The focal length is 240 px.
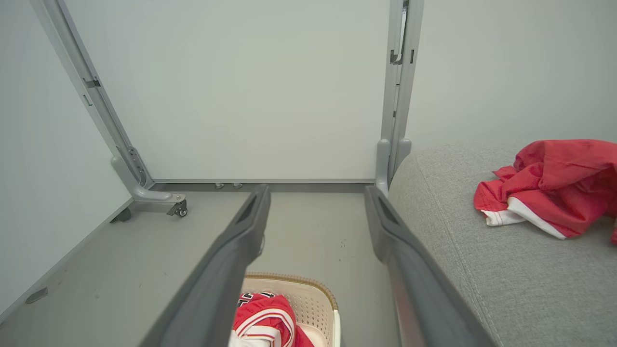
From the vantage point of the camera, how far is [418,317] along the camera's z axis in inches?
2.27

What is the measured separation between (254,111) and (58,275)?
827 millimetres

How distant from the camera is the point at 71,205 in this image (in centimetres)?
68.7

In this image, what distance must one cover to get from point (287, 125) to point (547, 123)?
0.792 m

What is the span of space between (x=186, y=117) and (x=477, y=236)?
0.879 metres

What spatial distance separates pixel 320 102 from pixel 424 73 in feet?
1.007

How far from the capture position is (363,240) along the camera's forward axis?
0.720 metres

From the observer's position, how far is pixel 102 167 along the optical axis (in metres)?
0.781

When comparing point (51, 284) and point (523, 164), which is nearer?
point (523, 164)

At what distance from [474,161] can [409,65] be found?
0.373 metres

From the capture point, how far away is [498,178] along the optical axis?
0.358m

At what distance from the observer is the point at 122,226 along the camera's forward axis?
894 mm

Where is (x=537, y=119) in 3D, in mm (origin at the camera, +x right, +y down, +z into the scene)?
(679, -159, 676)

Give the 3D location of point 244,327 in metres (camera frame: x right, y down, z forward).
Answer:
(-0.123, 0.304, 0.460)

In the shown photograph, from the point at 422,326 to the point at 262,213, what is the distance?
0.209 ft

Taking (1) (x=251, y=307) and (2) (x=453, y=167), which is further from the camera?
(1) (x=251, y=307)

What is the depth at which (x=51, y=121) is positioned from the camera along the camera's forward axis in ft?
2.062

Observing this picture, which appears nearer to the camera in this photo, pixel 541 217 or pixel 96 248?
pixel 541 217

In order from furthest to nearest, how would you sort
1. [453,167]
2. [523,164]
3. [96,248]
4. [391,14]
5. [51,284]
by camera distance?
1. [96,248]
2. [51,284]
3. [391,14]
4. [453,167]
5. [523,164]

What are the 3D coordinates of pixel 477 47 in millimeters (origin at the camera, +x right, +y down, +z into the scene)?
(448, -330, 607)

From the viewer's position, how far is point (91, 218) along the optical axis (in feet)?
2.442

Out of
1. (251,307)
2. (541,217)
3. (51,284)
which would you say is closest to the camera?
(541,217)

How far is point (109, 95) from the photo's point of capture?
0.821 meters
